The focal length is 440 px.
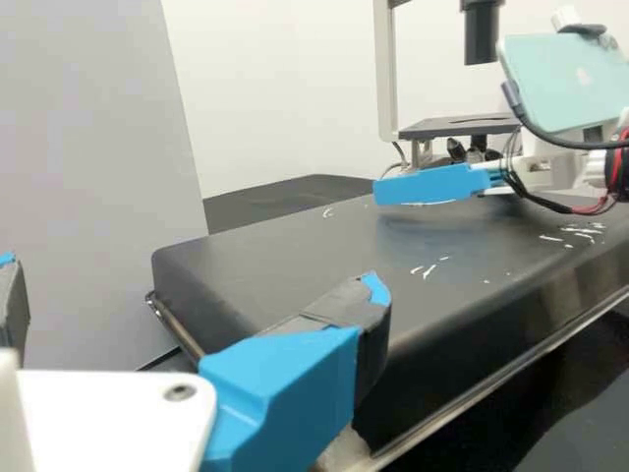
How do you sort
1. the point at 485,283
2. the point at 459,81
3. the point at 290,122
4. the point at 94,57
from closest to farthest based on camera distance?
1. the point at 485,283
2. the point at 94,57
3. the point at 459,81
4. the point at 290,122

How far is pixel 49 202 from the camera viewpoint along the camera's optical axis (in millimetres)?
336

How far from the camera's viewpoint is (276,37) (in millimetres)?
1136

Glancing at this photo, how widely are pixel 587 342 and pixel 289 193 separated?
0.78 meters

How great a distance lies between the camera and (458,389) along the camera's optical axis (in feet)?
0.78

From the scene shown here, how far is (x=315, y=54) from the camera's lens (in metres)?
1.14

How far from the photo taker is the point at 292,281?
0.959 ft

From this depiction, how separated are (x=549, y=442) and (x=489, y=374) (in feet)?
0.28

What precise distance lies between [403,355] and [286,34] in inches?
43.72

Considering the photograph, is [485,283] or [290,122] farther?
[290,122]

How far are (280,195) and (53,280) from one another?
74.1cm

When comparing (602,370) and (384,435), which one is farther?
(602,370)

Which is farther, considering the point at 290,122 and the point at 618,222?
the point at 290,122

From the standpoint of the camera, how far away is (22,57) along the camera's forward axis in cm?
31.1

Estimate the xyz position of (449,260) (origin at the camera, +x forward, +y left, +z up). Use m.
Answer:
(0.303, -0.094, -0.015)

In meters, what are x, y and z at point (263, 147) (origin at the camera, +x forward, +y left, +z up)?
(1.184, 0.130, 0.245)

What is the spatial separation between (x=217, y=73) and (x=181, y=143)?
75.0 cm

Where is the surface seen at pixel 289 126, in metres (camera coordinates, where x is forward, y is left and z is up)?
(1.212, 0.063, 0.307)

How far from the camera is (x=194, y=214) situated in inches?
16.43

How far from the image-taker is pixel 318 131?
121.1 cm

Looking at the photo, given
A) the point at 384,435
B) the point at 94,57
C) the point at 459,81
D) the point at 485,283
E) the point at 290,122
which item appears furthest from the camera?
the point at 290,122

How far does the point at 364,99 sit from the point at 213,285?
0.91 meters

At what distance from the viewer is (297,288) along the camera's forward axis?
0.28 meters
